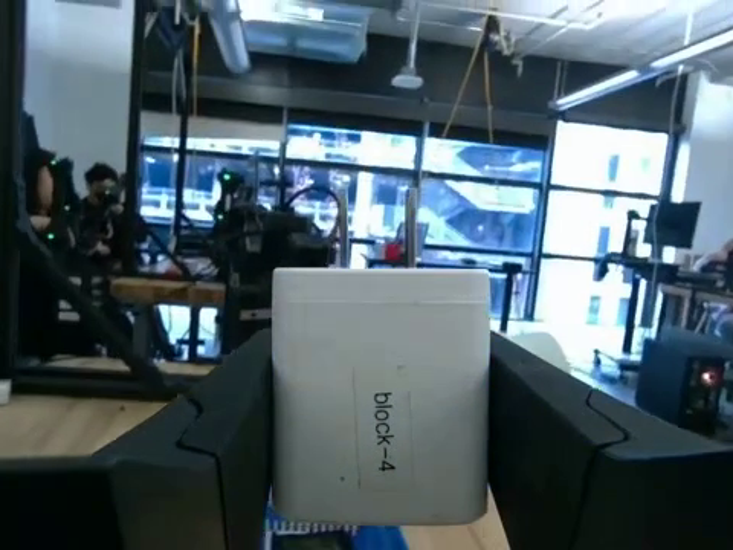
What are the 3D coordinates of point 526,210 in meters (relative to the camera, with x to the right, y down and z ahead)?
(1.456, -0.596, 4.658)

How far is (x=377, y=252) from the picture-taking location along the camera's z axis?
4559 millimetres

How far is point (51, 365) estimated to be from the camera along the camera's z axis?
72.9 centimetres

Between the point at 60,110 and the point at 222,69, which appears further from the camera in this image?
the point at 222,69

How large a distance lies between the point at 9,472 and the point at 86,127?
4.051 metres

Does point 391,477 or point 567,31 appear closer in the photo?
point 391,477

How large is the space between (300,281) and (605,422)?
0.050m

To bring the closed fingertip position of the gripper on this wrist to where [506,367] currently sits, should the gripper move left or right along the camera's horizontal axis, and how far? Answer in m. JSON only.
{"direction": "right", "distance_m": 0.021}

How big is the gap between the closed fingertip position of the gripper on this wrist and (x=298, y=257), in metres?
0.465

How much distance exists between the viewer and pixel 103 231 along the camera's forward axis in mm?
1834

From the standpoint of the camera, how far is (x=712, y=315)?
137.13 inches

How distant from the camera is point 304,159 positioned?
442.6cm

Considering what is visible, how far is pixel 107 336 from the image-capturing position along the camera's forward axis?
2.231 feet

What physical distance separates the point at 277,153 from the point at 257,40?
94.7 cm

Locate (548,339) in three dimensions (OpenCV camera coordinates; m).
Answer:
(0.223, 0.080, 0.626)

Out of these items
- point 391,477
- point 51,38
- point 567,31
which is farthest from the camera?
point 567,31

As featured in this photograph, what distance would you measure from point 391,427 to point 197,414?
0.035 meters

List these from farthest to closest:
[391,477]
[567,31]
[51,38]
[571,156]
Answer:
1. [571,156]
2. [567,31]
3. [51,38]
4. [391,477]

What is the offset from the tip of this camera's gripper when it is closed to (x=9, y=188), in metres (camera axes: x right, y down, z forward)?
(-0.479, -0.133, 0.518)

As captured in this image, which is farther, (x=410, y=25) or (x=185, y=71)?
(x=410, y=25)

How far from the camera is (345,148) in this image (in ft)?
14.628

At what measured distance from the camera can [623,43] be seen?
438.0 cm

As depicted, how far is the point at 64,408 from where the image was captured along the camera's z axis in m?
0.639

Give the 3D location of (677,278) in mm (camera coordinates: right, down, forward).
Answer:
(2155, 26, 3582)

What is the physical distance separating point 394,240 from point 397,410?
448.1cm

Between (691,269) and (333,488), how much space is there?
4.181m

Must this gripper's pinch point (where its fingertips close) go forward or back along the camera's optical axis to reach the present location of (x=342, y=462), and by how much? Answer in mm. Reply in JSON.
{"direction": "back", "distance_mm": 23}
